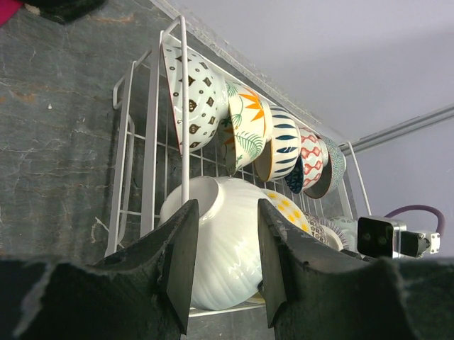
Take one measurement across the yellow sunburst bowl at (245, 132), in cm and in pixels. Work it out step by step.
Real size ≈ 9.2 cm
Edge pixels: (238, 169), (252, 89)
Size in the image = sqrt((252 - 238)^2 + (169 - 89)^2) = 81 px
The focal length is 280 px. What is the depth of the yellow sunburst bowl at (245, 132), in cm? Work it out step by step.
Depth = focal length * real size / size in the image = 280 * 9.2 / 81 = 31.8 cm
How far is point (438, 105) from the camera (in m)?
0.760
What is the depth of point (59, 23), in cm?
31.5
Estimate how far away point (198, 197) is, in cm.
22.0
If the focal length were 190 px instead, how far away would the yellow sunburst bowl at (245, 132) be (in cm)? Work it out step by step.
Depth = focal length * real size / size in the image = 190 * 9.2 / 81 = 21.6 cm
